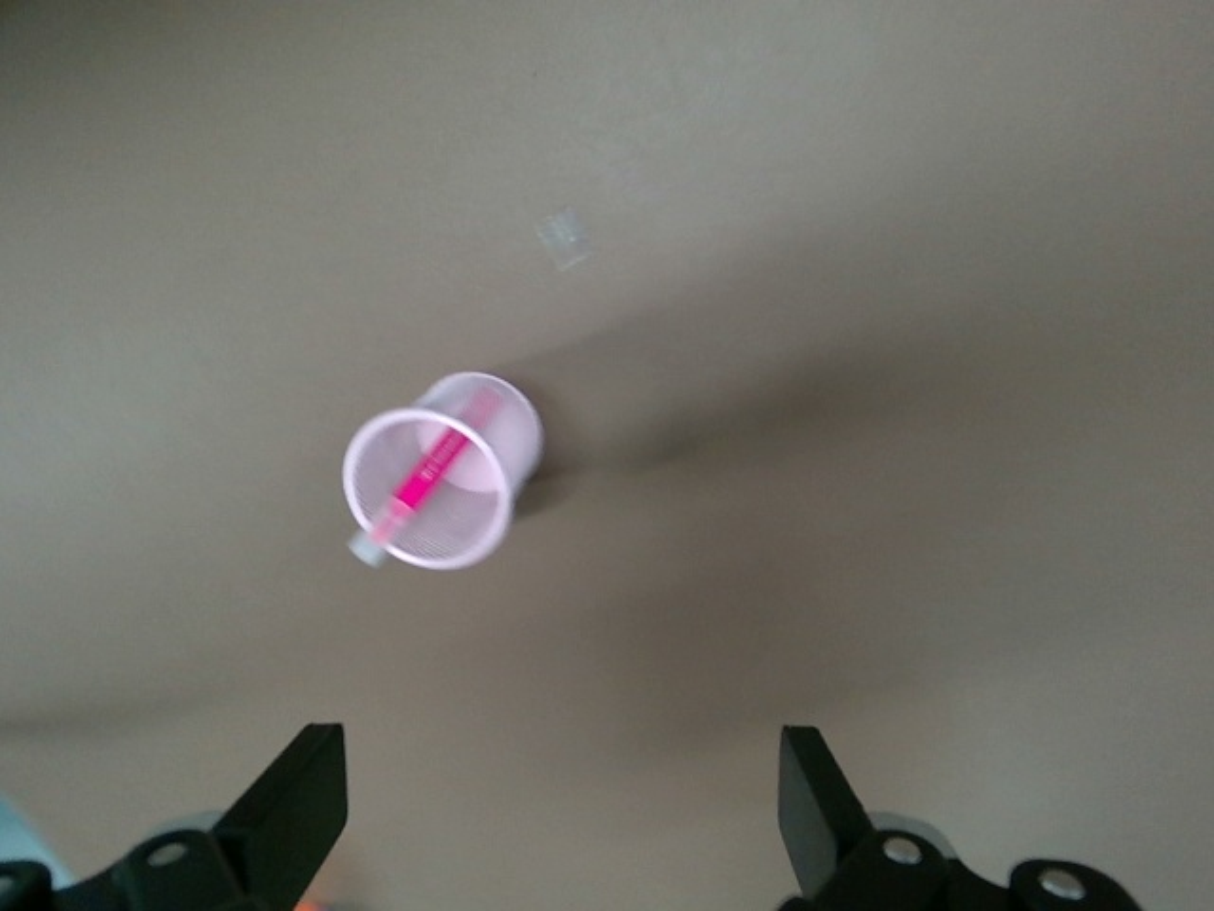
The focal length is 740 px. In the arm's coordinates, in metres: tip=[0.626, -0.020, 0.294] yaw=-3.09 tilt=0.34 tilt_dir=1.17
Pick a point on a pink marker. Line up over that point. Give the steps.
Pink marker: at (386, 520)
Going straight down, the gripper lands at: (670, 374)
Gap right in the image ≈ -0.147 m
Gap up in the image ≈ -0.060 m
Image right, in the arm's axes = (cos(yaw), sin(yaw)) = (cos(-3.09), sin(-3.09)) = (-0.999, -0.052)
Image up, in the arm's axes = (-sin(yaw), cos(yaw)) = (0.052, -0.999)
Move = gap right × image right + gap up × image up = -0.147 × (-0.999, -0.052) + (-0.060) × (0.052, -0.999) = (0.144, 0.068) m
Target = tip + move = (0.626, -0.020) + (0.144, 0.068) = (0.770, 0.048) m
Distance to move = √(0.144² + 0.068²) = 0.159 m
Lined up before moving (within 0.02 m)? 0.159 ≥ 0.02, so no
